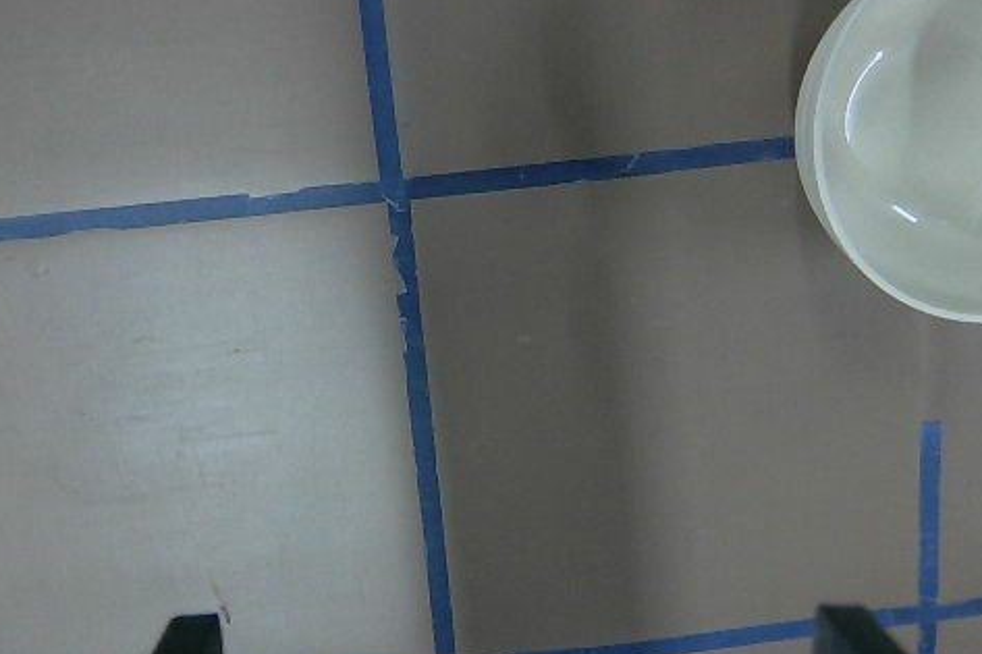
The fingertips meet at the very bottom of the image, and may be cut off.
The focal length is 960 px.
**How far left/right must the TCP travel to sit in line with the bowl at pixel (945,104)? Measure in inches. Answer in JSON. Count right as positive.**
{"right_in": 8.3}

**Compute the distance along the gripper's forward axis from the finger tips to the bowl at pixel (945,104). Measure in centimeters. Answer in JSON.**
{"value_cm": 28.0}

